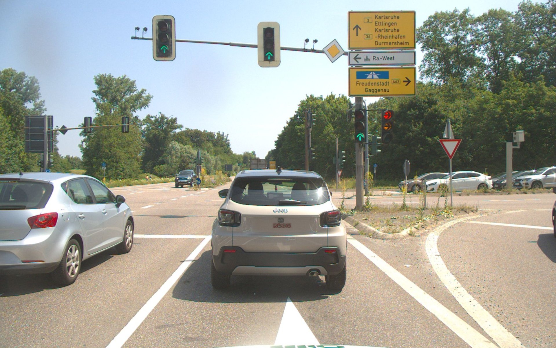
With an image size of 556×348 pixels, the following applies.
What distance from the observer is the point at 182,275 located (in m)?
6.89

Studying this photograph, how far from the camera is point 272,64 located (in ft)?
53.8

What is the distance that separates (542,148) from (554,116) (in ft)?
11.2

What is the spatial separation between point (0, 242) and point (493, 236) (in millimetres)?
10362

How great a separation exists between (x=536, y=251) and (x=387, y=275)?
4.01 metres

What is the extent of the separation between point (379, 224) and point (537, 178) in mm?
23087

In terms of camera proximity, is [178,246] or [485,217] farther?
[485,217]

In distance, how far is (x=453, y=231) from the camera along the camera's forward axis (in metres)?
12.2

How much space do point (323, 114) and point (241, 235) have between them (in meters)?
65.1

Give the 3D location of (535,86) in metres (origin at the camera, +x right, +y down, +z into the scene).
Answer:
(27.40, -8.76, 50.78)

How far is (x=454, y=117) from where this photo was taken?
5387cm

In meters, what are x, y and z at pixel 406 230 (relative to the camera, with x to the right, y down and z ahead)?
(3.02, 1.38, 11.40)

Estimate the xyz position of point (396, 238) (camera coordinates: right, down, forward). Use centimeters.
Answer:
(264, 148, 1081)

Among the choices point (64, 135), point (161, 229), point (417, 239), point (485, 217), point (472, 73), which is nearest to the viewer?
point (417, 239)

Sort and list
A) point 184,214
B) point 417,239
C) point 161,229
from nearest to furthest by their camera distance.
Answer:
point 417,239
point 161,229
point 184,214

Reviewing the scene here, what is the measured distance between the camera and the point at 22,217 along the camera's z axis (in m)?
5.54

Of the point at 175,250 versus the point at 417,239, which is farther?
the point at 417,239

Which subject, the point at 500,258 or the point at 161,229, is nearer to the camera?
the point at 500,258

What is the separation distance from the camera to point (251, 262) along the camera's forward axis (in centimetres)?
551

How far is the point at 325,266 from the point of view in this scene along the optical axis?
5.52 m

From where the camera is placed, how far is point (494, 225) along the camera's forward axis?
13.6 m

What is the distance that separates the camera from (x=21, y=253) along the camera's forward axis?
5388mm

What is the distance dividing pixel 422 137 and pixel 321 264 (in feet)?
168
